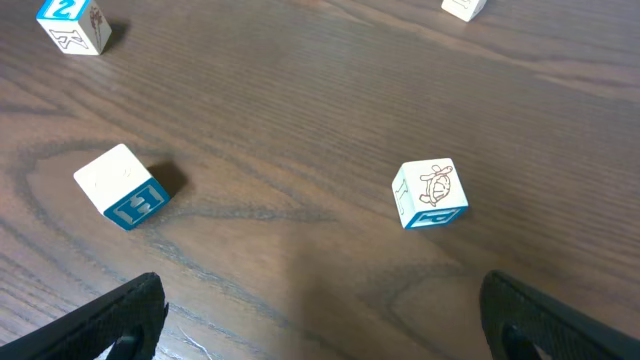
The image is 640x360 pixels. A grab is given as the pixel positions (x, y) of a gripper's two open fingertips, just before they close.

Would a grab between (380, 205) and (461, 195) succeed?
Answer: Yes

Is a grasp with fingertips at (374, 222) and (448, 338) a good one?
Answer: No

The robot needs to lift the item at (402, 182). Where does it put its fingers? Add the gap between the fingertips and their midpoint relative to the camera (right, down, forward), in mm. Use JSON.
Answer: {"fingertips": [[373, 204], [470, 200]], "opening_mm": 60, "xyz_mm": [64, 14, 195]}

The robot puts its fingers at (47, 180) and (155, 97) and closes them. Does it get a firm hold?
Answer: No

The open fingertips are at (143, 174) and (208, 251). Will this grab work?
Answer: No

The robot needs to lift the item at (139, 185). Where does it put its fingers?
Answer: [[75, 253], [181, 147]]

